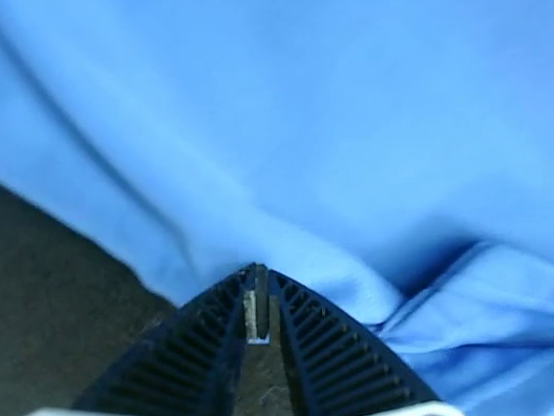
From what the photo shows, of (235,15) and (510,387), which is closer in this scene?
(235,15)

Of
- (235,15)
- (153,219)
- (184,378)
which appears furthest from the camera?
(153,219)

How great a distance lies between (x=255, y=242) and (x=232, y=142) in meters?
0.03

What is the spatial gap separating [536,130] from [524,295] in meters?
0.05

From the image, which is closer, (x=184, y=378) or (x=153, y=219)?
(x=184, y=378)

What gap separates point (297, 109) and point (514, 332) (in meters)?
0.10

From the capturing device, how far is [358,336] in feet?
0.33

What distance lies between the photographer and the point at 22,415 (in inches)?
7.70

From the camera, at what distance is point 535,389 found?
147 mm

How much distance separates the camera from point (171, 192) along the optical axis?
13.8 centimetres

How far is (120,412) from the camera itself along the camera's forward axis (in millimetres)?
80

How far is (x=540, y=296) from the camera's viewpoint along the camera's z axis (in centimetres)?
14.2

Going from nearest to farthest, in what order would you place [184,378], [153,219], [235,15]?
[184,378] → [235,15] → [153,219]

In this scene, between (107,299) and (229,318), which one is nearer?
(229,318)

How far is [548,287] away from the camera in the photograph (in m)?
0.14

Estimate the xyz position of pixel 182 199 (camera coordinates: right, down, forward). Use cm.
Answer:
(-2.8, -0.3, 13.8)

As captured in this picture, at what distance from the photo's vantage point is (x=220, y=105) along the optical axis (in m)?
0.13

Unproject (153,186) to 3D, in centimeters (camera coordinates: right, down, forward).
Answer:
(-3.6, -0.6, 13.8)

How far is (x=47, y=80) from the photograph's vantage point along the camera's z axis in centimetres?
12.8

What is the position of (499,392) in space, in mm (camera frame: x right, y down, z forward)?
(70, 58, 150)

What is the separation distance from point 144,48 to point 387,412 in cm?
10.3

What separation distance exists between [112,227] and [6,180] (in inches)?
1.32

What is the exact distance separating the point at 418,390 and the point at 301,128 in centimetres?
7.4
